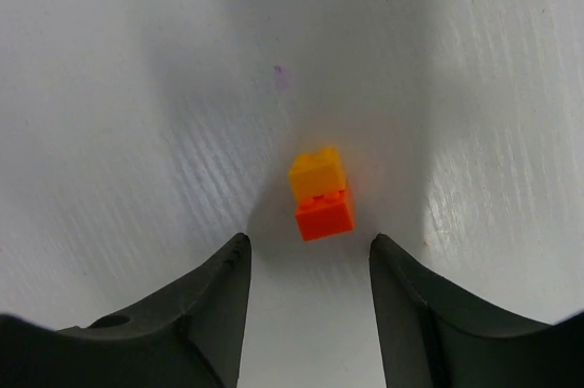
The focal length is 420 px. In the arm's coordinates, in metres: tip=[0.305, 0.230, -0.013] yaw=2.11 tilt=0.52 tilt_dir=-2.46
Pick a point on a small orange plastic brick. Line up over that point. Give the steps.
Small orange plastic brick: pixel (325, 215)
Spot straight below the gripper: (311, 240)
Gap right in the image ≈ 0.006 m
Gap up in the image ≈ 0.021 m
Image right, in the arm's axes = (cos(yaw), sin(yaw)) = (cos(2.11), sin(2.11)) = (-0.513, 0.858)
Image up, in the arm's axes = (-sin(yaw), cos(yaw)) = (-0.858, -0.513)
Move = gap right · image right + gap up · image up = 0.006 · (-0.513, 0.858) + 0.021 · (-0.858, -0.513) = (-0.021, -0.006) m
New position = tip + move = (0.305, 0.230) + (-0.021, -0.006) = (0.284, 0.224) m
Distance to move = √((-0.021)² + (-0.006)²) = 0.022 m
Lined up before the move (within 0.02 m)? 0.022 ≥ 0.02, so no
